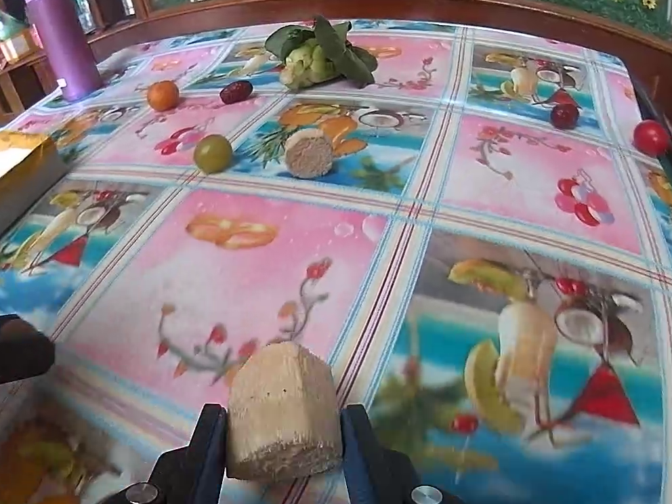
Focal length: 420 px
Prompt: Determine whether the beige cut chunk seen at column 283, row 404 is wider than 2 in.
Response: Nope.

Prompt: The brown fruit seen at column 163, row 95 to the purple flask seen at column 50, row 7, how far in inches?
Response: 11.2 in.

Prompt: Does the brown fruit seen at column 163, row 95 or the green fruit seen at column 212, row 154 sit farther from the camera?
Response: The brown fruit.

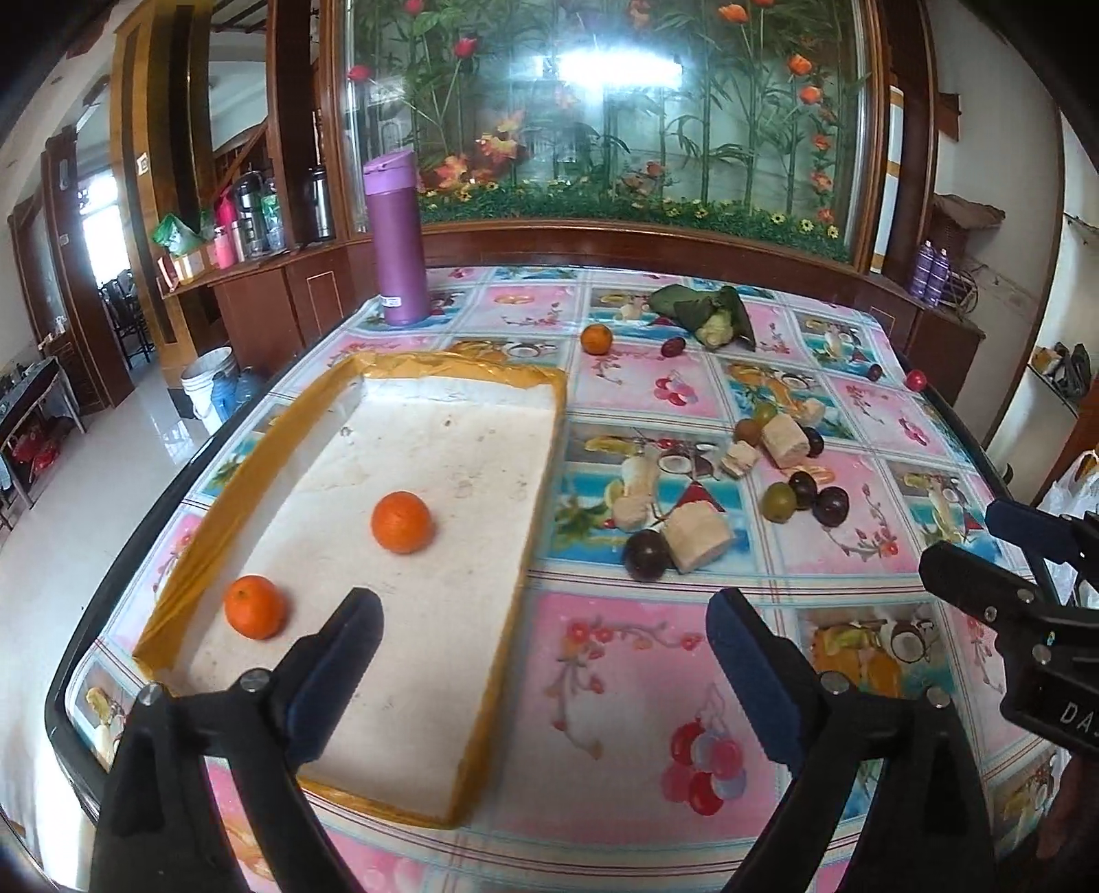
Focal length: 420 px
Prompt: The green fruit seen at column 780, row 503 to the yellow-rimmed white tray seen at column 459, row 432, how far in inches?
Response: 9.1 in.

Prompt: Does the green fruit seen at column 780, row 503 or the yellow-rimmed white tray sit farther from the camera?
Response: The yellow-rimmed white tray.

